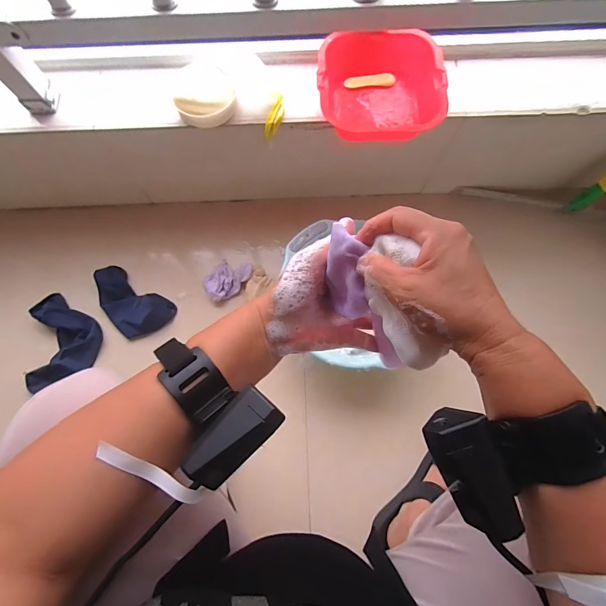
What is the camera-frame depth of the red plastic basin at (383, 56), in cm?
53.1
